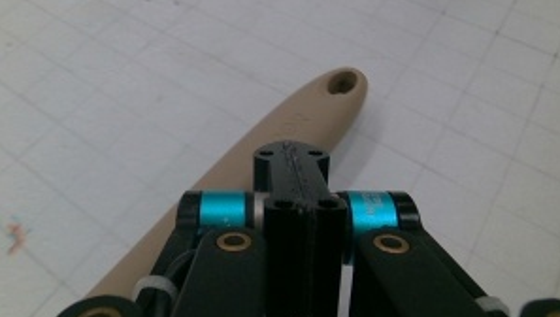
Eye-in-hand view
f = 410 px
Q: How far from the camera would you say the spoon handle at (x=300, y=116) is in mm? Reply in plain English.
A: The spoon handle at (x=300, y=116) lies at roughly 129 mm from the camera.
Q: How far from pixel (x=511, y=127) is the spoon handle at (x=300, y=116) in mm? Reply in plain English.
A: The real-world distance between the spoon handle at (x=300, y=116) and pixel (x=511, y=127) is approximately 82 mm.
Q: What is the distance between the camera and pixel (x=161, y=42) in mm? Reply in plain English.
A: Looking through the camera, pixel (x=161, y=42) is about 172 mm away.
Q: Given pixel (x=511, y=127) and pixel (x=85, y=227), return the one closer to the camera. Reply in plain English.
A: Of pixel (x=511, y=127) and pixel (x=85, y=227), nearest the camera position is pixel (x=85, y=227).
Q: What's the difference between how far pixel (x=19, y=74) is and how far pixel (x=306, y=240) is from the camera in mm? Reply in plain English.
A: From the viewpoint, pixel (x=19, y=74) is farther than pixel (x=306, y=240) by approximately 86 mm.
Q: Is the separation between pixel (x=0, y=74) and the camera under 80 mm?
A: no
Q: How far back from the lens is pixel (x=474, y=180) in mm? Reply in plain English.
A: The camera is separated from pixel (x=474, y=180) by 142 mm.
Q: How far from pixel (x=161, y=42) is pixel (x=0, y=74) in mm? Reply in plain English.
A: Taking depth into account, pixel (x=0, y=74) and pixel (x=161, y=42) are 67 mm apart.
